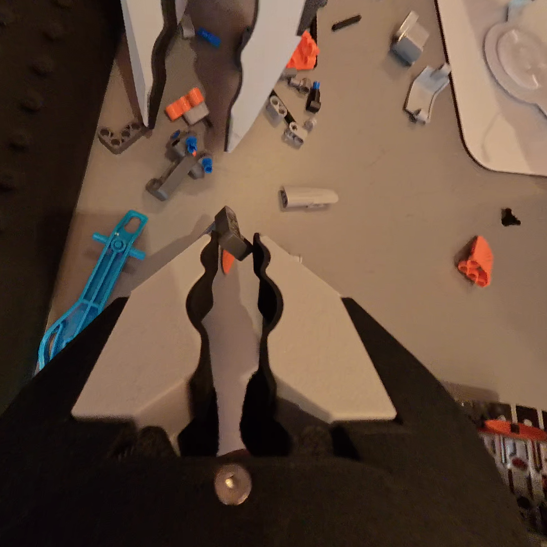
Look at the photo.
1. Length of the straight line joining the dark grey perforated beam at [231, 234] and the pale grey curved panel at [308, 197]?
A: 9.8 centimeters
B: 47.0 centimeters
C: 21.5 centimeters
A
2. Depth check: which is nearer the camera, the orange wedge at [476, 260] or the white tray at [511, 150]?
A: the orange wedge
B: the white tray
A
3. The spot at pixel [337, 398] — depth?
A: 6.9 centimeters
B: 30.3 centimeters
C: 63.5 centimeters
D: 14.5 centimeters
A
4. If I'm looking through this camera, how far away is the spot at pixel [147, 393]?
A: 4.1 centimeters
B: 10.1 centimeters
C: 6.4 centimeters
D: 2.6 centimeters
C
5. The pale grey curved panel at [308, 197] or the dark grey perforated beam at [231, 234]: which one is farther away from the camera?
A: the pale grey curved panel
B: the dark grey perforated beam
A
